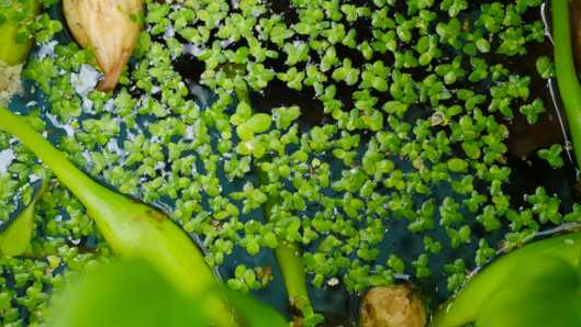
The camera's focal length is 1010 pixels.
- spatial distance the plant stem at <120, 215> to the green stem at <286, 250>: 46 mm
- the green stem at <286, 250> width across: 6 mm
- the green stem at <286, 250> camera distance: 265 mm
